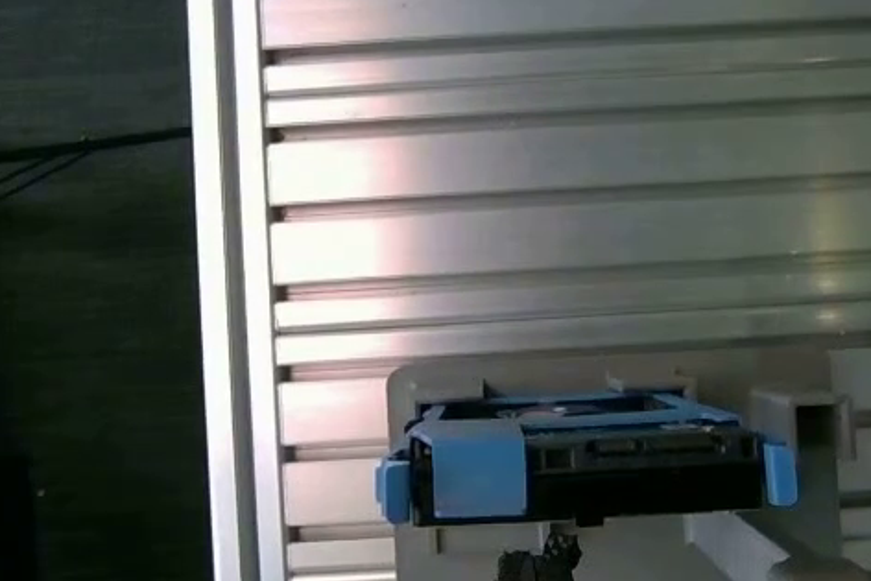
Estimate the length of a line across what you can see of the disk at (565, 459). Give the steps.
Actual span ≈ 11.2 cm
Edges: (380, 464), (791, 454)
Apparent span = √((791 - 380)² + (464 - 454)²) = 411 px
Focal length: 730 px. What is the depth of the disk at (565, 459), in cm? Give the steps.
Distance from the camera = focal length · actual span / apparent span = 730 · 11.2 / 411 = 19.9 cm
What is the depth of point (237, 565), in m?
0.357
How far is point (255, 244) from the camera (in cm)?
36.4
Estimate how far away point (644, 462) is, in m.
0.208
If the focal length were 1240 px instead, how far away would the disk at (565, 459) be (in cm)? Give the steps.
Distance from the camera = focal length · actual span / apparent span = 1240 · 11.2 / 411 = 33.8 cm
